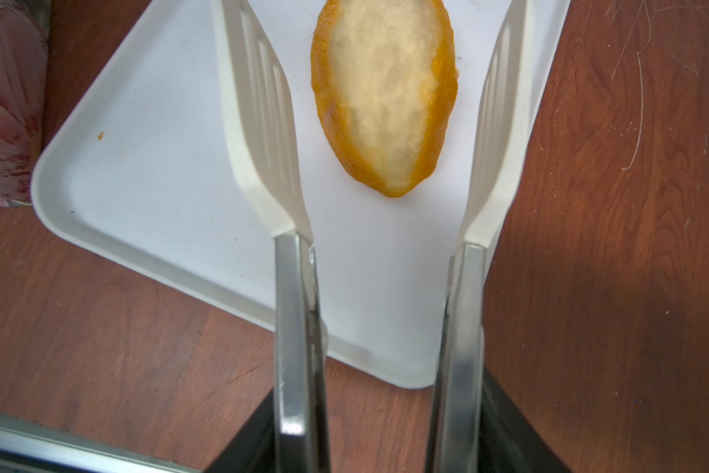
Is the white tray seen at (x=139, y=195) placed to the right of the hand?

No.

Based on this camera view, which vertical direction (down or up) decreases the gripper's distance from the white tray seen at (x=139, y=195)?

up

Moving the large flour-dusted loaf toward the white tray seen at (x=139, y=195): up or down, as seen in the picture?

down

